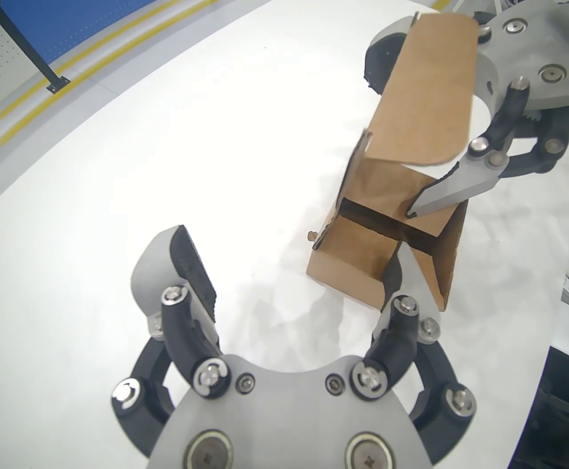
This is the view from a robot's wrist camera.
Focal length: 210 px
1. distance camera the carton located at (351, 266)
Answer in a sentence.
Seen from the camera, the carton located at (351, 266) lies at a depth of 137mm.
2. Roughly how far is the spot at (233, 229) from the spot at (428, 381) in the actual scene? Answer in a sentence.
Taking depth into account, the spot at (233, 229) and the spot at (428, 381) are 186mm apart.
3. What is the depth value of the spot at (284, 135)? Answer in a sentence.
The photo places the spot at (284, 135) at a depth of 258mm.
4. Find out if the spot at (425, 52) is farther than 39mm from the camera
yes
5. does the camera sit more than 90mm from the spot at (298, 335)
yes
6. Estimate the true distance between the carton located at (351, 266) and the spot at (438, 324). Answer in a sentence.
The estimated distance from the spot at (438, 324) to the carton located at (351, 266) is 64mm.
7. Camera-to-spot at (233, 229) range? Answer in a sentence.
From the viewpoint of this photo, the spot at (233, 229) is 213mm away.
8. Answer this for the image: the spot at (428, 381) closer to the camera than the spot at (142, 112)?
yes
